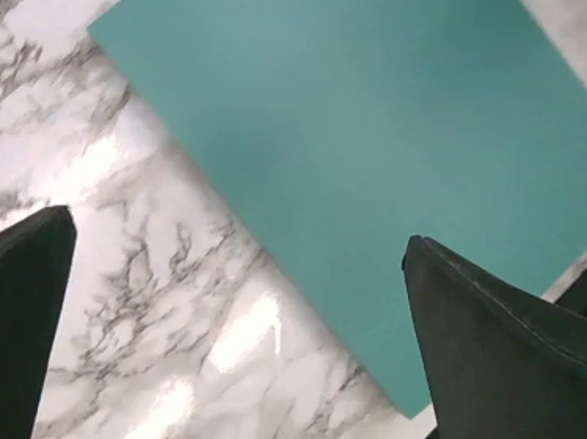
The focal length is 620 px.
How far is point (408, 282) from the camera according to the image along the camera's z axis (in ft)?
0.492

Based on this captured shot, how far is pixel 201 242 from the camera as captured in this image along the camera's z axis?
381 mm

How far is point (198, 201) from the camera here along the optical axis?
1.244ft

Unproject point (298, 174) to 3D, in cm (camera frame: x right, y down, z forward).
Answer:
(0.3, -2.9, 39.0)

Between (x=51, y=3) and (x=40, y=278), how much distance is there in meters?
0.278

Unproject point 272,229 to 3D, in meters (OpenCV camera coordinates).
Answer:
(-0.014, 0.006, 0.389)

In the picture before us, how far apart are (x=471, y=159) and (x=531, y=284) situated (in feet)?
0.317

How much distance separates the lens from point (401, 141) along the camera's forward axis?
403mm

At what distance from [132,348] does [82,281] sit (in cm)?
5.2

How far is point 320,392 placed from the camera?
0.407 metres

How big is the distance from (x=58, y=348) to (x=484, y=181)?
0.292 metres

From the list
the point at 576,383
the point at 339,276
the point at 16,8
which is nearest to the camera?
the point at 576,383

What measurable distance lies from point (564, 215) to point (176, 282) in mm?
267

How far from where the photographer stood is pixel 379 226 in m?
0.404

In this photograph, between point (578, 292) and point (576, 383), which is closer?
point (576, 383)

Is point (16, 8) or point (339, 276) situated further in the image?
point (339, 276)

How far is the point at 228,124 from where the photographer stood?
0.378 metres

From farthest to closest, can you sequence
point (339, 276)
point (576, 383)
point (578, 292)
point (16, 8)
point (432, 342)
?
point (578, 292) > point (339, 276) > point (16, 8) > point (432, 342) > point (576, 383)

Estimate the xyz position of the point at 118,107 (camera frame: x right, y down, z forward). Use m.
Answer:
(-0.107, -0.068, 0.364)

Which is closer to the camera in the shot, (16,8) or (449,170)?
(16,8)

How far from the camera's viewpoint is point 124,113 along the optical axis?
1.198ft

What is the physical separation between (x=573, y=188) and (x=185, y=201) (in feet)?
0.871

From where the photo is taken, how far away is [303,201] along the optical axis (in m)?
0.392
